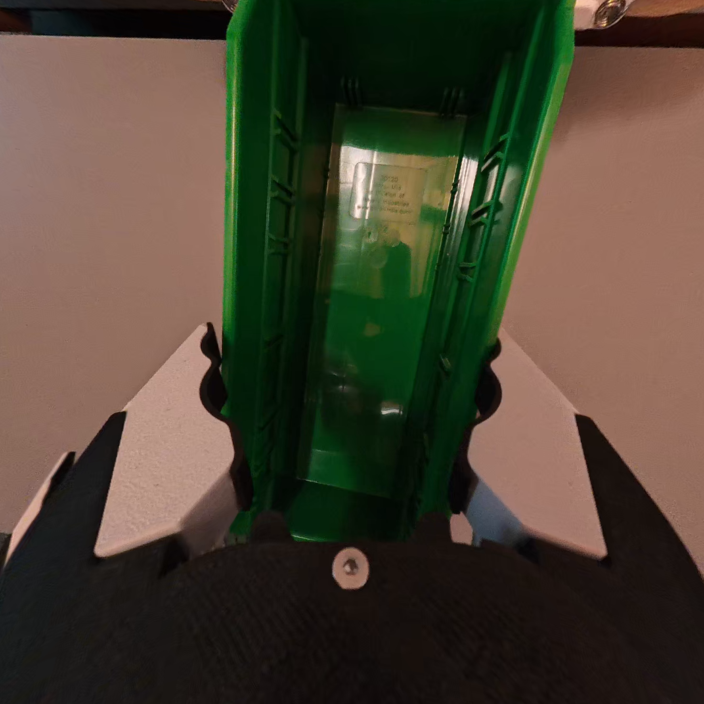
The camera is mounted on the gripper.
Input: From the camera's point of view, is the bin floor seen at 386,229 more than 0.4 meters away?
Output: nope
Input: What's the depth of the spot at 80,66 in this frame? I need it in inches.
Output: 11 inches
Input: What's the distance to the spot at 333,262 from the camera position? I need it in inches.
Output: 8 inches
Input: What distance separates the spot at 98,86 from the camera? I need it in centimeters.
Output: 29 centimeters
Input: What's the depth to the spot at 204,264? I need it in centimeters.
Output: 31 centimeters
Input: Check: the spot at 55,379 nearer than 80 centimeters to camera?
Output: yep
